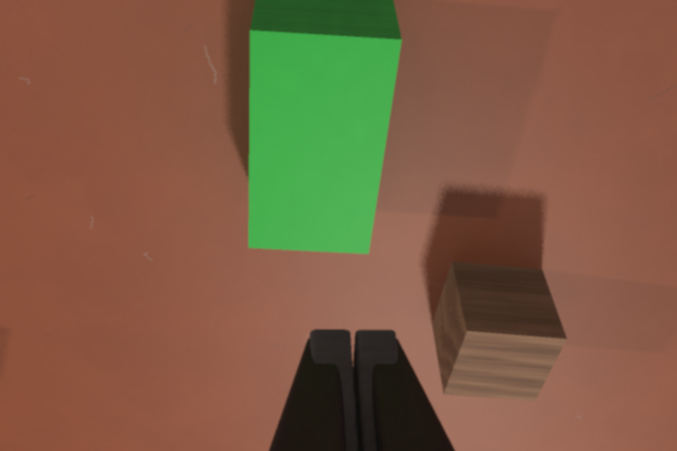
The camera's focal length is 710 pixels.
The off-center distance of the block seen at [319, 121] from the gripper centerline is 6 millimeters to the left.
Relative to the end effector, the block seen at [496, 331] falls on the right.
From the end effector fingertips to the spot at pixel [599, 235] it is 191 millimeters.
To be in line with the spot at pixel [593, 295], the fingertips should slide 124 millimeters to the right.
From the fingertips, the distance to the spot at pixel [29, 363] comes to 263 millimeters.
